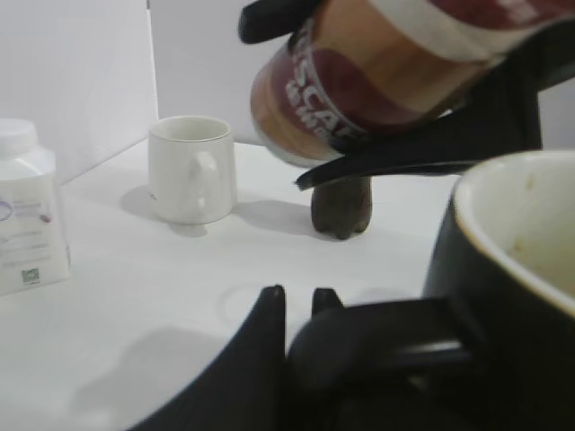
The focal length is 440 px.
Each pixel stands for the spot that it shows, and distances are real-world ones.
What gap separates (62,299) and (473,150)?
0.305 m

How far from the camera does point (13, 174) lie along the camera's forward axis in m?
0.300

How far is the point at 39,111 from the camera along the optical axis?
454 mm

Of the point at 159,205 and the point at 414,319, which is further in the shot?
the point at 159,205

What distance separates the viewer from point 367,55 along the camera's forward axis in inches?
5.18

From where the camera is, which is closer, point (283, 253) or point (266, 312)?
point (266, 312)

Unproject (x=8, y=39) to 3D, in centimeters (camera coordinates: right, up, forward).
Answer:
(-25.5, 14.7, 40.6)

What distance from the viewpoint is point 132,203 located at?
468 millimetres

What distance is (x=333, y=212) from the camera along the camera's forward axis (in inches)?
16.42

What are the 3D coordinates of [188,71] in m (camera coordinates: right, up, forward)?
(-0.145, 0.188, 0.646)

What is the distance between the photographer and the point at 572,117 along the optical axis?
564 millimetres

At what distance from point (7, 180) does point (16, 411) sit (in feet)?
0.476

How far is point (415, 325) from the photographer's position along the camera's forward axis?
7.3 centimetres

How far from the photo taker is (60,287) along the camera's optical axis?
0.342 meters

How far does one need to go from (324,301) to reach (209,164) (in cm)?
32.2

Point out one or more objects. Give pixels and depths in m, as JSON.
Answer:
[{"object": "cup", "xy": [512, 306], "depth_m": 0.067}, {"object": "white bottle", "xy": [22, 220], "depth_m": 0.312}, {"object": "white mug", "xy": [190, 167], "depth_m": 0.408}]
